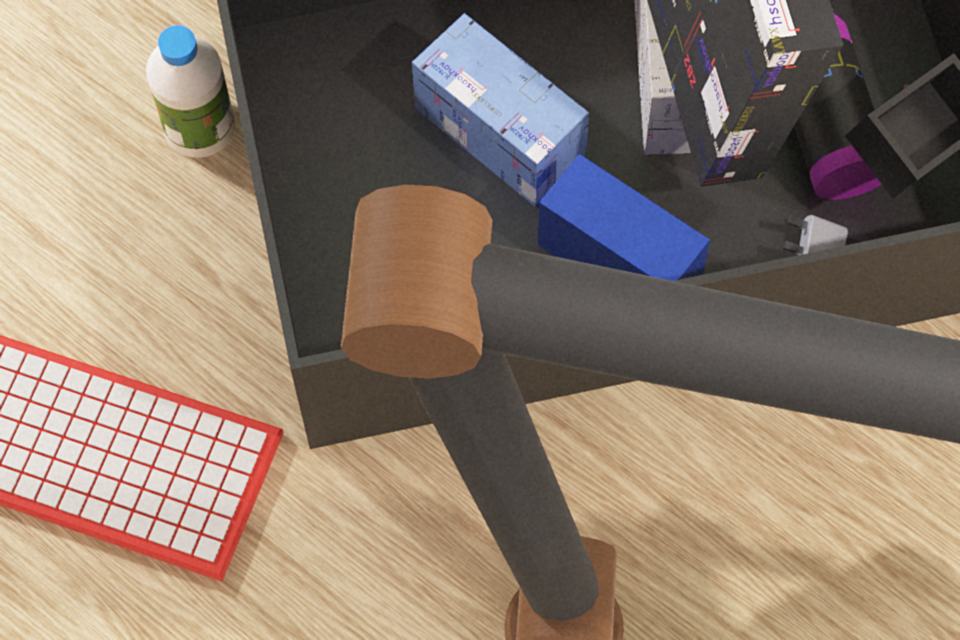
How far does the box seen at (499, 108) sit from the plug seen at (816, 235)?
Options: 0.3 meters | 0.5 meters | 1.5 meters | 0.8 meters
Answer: 0.3 meters
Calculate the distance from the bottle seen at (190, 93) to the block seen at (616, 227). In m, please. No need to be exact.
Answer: 0.4 meters.
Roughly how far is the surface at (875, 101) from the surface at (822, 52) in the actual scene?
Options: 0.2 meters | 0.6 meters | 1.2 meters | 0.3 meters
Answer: 0.3 meters
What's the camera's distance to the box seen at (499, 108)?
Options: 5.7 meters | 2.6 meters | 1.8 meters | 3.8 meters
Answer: 1.8 meters
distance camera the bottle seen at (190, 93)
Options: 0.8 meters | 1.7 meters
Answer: 1.7 meters
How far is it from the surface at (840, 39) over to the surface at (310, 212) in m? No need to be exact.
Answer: 0.5 meters.
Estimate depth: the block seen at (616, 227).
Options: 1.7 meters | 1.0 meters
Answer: 1.7 meters
